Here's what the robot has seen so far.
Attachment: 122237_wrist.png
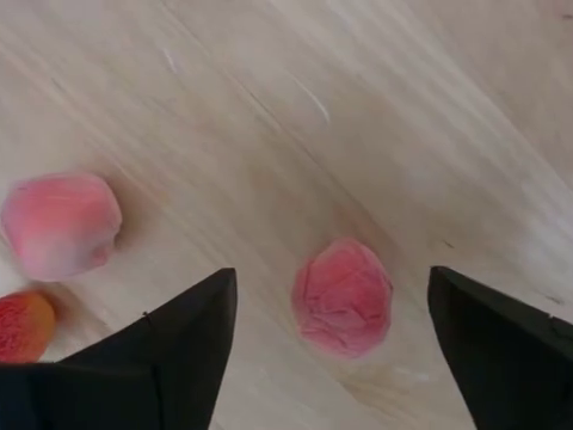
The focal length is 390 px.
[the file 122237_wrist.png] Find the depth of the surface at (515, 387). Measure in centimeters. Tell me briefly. Roughly 6.8 centimetres.
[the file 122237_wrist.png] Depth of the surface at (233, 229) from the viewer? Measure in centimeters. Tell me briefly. About 12.2 centimetres from the camera.
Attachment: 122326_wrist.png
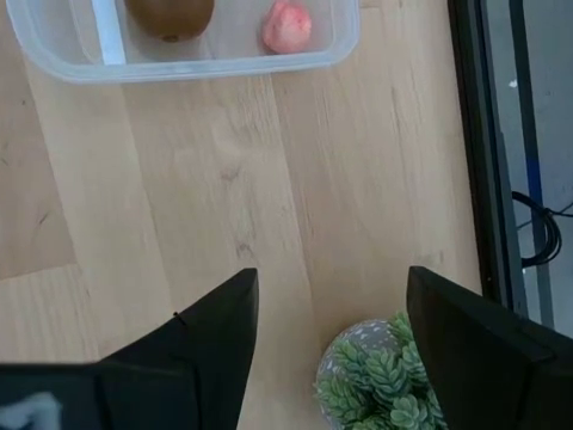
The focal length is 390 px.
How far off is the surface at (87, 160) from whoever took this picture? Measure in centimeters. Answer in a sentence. The depth is 22.5 centimetres.
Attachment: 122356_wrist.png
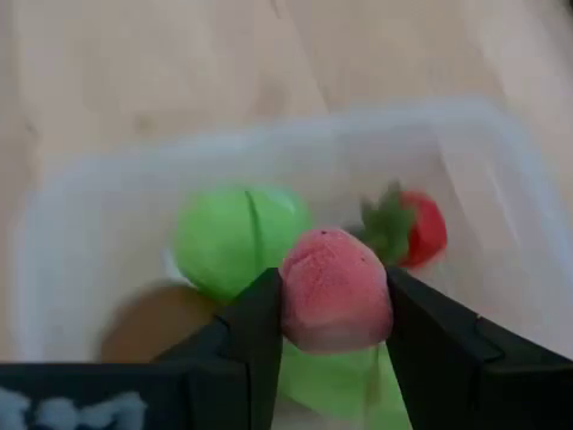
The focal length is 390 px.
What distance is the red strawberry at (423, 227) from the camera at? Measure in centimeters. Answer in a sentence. The red strawberry at (423, 227) sits about 15.2 centimetres away.
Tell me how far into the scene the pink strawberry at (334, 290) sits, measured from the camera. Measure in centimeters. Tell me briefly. Approximately 9.1 centimetres.
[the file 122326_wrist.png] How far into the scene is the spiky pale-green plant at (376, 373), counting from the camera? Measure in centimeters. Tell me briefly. Approximately 19.4 centimetres.
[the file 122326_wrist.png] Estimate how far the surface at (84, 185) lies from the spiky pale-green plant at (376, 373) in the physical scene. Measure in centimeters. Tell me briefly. About 19.2 centimetres.
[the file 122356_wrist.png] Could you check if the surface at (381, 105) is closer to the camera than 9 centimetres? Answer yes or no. No
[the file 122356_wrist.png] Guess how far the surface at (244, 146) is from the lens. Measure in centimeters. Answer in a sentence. Its depth is about 19.3 centimetres.
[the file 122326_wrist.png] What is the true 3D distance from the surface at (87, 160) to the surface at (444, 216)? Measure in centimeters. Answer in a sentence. That's roughly 26.1 centimetres.
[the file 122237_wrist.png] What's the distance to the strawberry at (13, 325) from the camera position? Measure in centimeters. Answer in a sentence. I'd say 12.6 centimetres.
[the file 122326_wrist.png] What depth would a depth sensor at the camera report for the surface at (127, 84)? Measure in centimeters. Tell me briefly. Estimated at 23.0 centimetres.
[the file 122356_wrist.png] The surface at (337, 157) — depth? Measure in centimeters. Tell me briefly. Somewhere near 19.2 centimetres.
